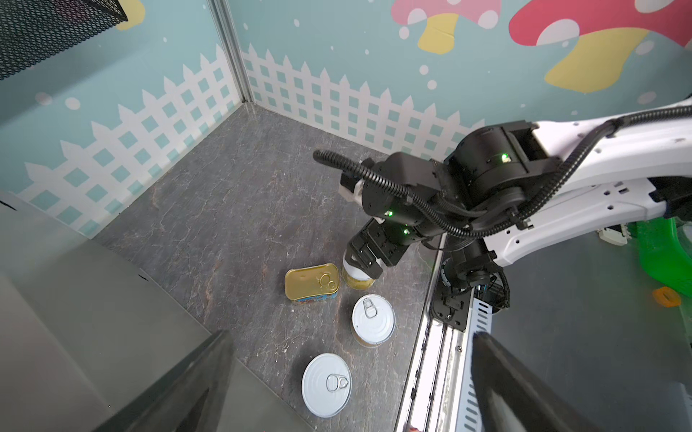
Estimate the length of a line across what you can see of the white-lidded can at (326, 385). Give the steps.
Real span ≈ 7.5 cm
Endpoints: (301, 385), (351, 385)
Apparent span = 351 − 301 = 50 px
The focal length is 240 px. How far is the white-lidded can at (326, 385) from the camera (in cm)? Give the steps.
Depth = focal length × real span ÷ apparent span = 240 × 7.5 ÷ 50 = 36.0 cm
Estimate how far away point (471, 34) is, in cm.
46.6
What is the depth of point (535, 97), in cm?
49.7
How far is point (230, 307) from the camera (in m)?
0.469
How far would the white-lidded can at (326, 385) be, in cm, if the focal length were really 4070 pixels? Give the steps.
Depth = focal length × real span ÷ apparent span = 4070 × 7.5 ÷ 50 = 610.5 cm
